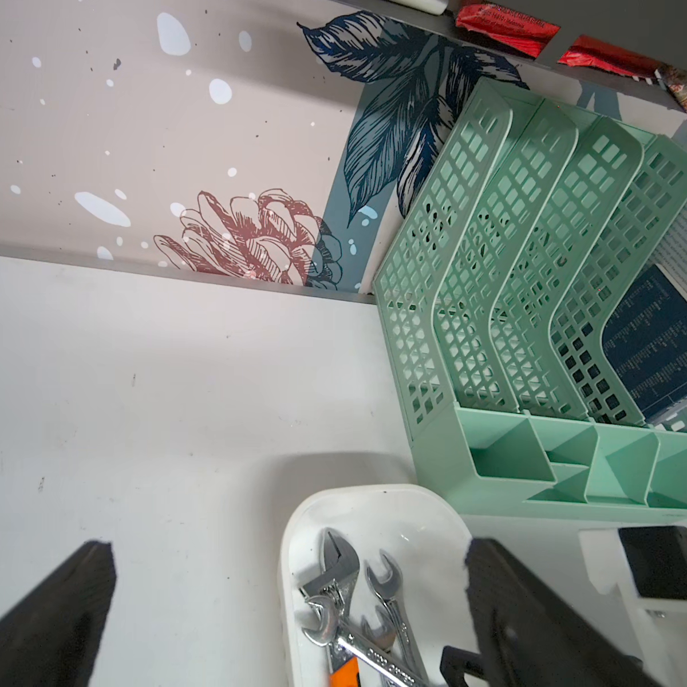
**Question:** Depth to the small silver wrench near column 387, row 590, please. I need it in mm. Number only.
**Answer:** 336

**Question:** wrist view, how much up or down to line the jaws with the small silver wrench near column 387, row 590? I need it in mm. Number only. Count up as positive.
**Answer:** -250

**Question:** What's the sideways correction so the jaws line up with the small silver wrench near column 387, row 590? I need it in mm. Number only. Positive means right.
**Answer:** 84

